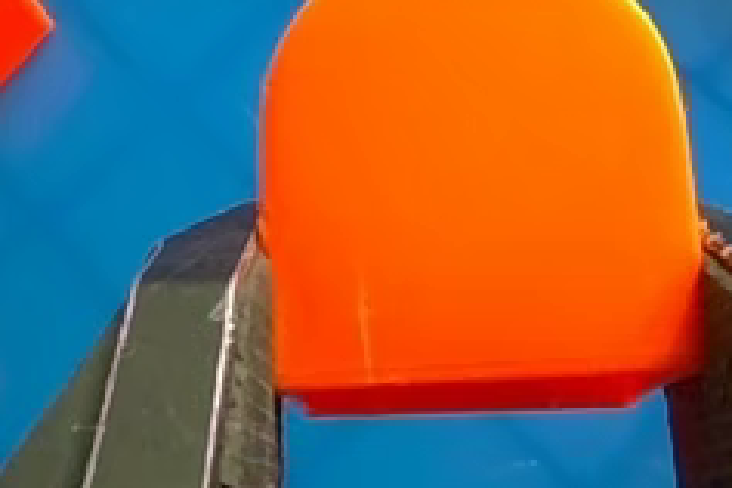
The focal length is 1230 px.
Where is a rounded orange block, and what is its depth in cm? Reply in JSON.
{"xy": [477, 155], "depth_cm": 8.9}
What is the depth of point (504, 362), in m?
0.085
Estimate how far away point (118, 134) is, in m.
0.172
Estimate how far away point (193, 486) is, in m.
0.065
